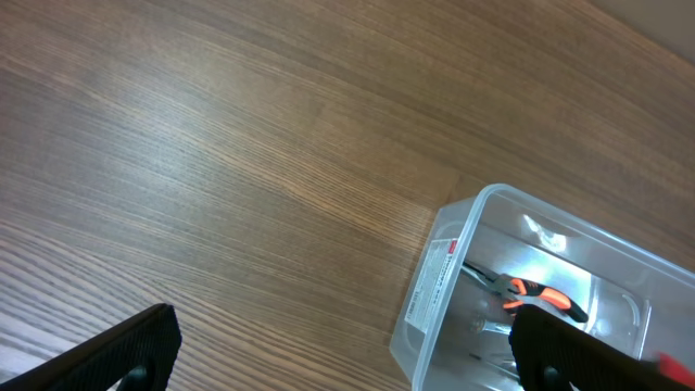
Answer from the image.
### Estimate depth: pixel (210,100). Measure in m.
approx. 0.341 m

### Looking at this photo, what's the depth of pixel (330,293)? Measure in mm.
approx. 344 mm

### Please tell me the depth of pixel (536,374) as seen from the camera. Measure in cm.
approx. 8.4 cm

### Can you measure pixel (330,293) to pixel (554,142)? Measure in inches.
approx. 12.2 in

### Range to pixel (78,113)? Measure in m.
approx. 0.317 m

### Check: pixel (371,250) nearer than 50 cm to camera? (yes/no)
yes

